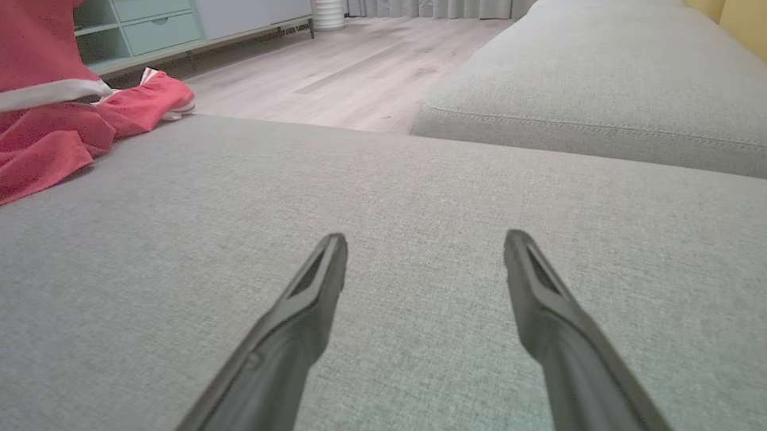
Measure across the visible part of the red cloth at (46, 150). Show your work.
Real size ≈ 6.7 cm
Edges: (31, 108), (58, 182)
Size in pixels = √((58 - 31)² + (182 - 108)²) = 79 px
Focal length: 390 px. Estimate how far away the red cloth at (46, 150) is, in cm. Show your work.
Distance = focal length × real size / size in pixels = 390 × 6.7 / 79 = 33.1 cm
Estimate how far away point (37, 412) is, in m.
0.152
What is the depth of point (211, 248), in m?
0.228
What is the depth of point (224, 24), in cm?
228.4
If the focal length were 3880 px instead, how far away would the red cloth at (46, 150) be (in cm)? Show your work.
Distance = focal length × real size / size in pixels = 3880 × 6.7 / 79 = 329.1 cm
